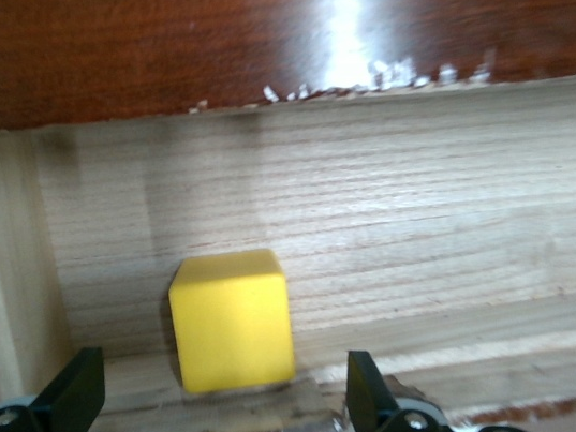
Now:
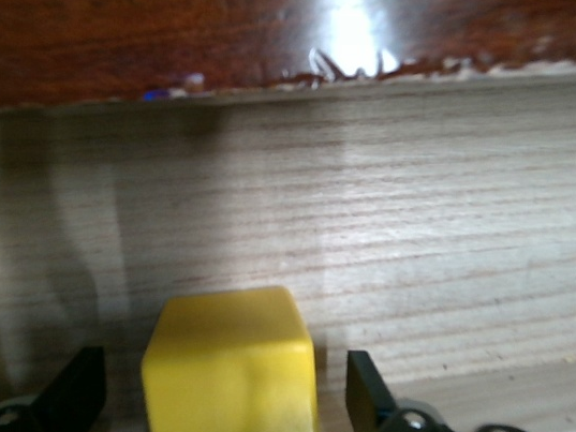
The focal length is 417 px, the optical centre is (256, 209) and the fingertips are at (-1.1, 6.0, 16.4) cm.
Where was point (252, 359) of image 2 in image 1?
[244, 285]
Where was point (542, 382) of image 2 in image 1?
[468, 317]
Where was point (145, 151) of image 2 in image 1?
[165, 151]
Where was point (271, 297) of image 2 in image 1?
[260, 255]
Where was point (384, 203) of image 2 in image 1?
[342, 184]
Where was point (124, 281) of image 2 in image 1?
[152, 247]
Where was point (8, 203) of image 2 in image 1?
[67, 190]
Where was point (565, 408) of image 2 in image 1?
[478, 332]
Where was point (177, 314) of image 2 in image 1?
[191, 266]
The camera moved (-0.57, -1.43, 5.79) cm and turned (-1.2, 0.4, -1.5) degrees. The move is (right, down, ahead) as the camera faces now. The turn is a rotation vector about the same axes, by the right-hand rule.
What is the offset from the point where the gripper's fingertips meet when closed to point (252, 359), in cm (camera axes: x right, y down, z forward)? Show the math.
Match in image 1: (244, 285)
Lens distortion: small
With the camera's turn undone = (244, 285) rotated by (1.2, -0.4, 1.5) degrees = (239, 276)
Shift in y = 276 - 359 = -83 px
Pixels from centre = 276 - 209 = 67 px
Depth = (focal length * move down - pixels from centre * move ahead) / shift = (417 * (-1.43) - 67 * 5.79) / (-83) = (-596.31 - 387.93) / (-83) = -984.24 / (-83) = 11.9 cm
Right of the camera = (x - centre x) * depth / focal length = (252 - 256) * 11.9 / 417 = -0.1 cm
Down from the camera = (y - centre y) * depth / focal length = (359 - 209) * 11.9 / 417 = 4.3 cm
Offset = (right, down, depth) - fingertips = (-0.1, 4.3, 11.9) - (-1.1, 6.0, 16.4) = (1.0, -1.7, -4.5) cm
Between the fingers? no
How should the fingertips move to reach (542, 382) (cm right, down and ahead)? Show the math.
Match in image 1: (468, 317)
Lens distortion: small
With the camera's turn undone = (468, 317) rotated by (1.2, -0.4, 1.5) degrees = (460, 313)
Shift in x = 460 - 542 = -82 px
Pixels from centre = 460 - 256 = 204 px
Depth = (focal length * move right - pixels from centre * move ahead) / shift = (417 * (-0.57) - 204 * 5.79) / (-82) = (-237.69 - 1181.16) / (-82) = -1418.85 / (-82) = 17.3 cm
Right of the camera: about 12.0 cm
Down from the camera: about 7.3 cm
Offset = (right, down, depth) - fingertips = (12.0, 7.3, 17.3) - (-1.1, 6.0, 16.4) = (13.1, 1.3, 0.9) cm
Between the fingers? no
